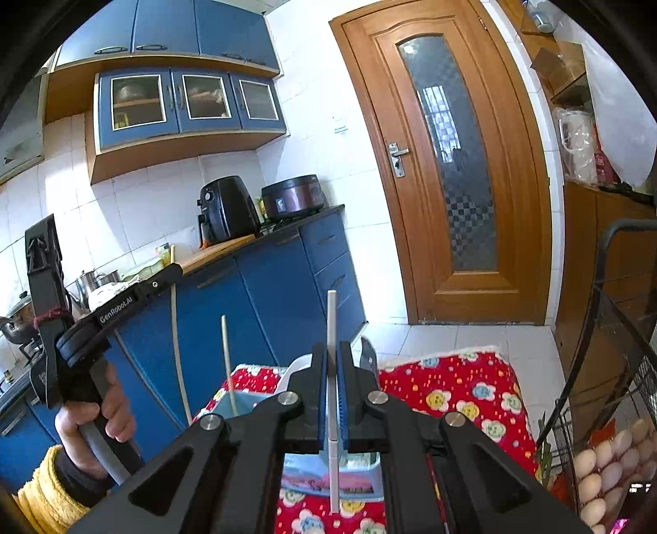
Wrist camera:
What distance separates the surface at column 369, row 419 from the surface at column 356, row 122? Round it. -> 140 centimetres.
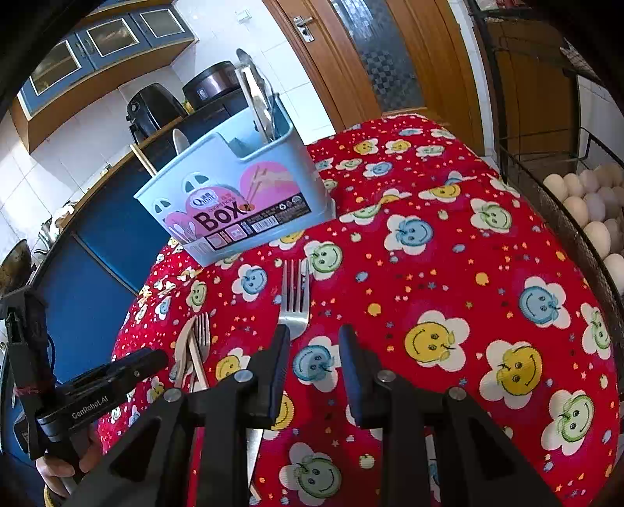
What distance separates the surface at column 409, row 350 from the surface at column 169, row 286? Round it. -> 35 centimetres.
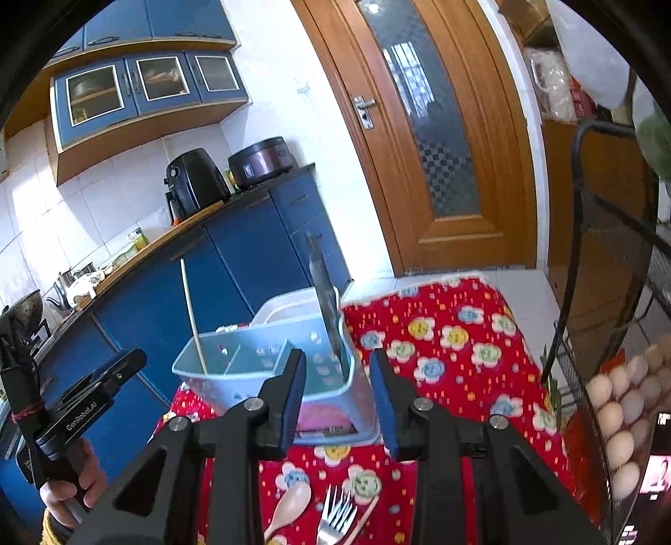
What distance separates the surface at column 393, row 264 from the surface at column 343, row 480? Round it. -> 138 centimetres.
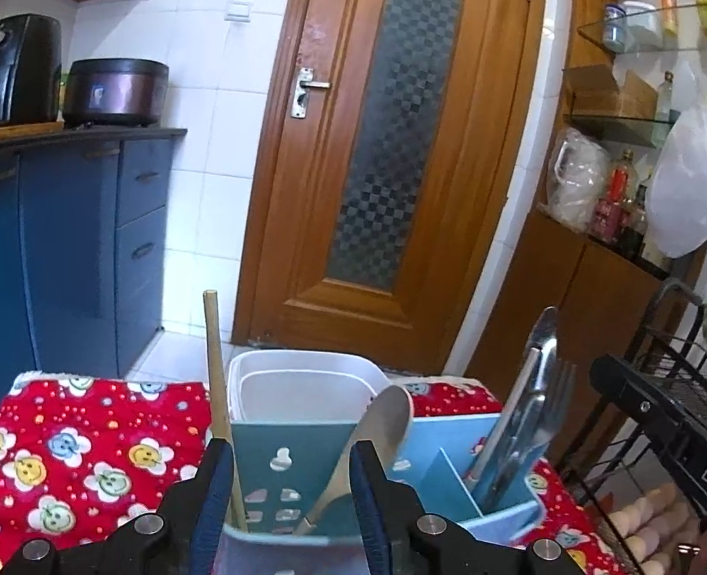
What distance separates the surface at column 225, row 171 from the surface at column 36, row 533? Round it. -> 123 centimetres.
